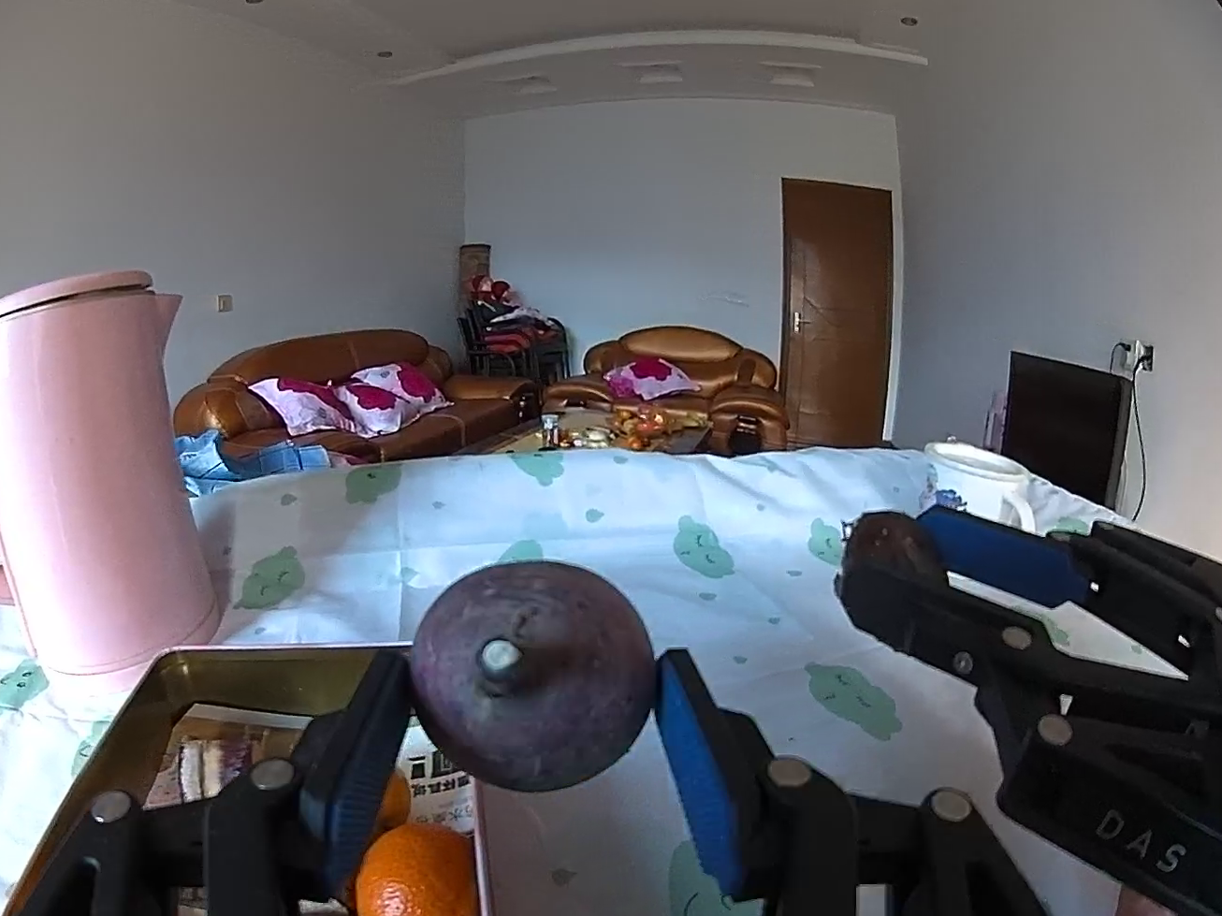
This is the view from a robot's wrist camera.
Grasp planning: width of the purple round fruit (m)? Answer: 0.047 metres, roughly.
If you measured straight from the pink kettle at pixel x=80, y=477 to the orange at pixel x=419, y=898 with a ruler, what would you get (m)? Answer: 0.261 metres or so.
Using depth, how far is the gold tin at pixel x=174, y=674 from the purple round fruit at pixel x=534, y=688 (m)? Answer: Around 0.220 metres.
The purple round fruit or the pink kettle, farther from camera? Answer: The pink kettle, by depth.
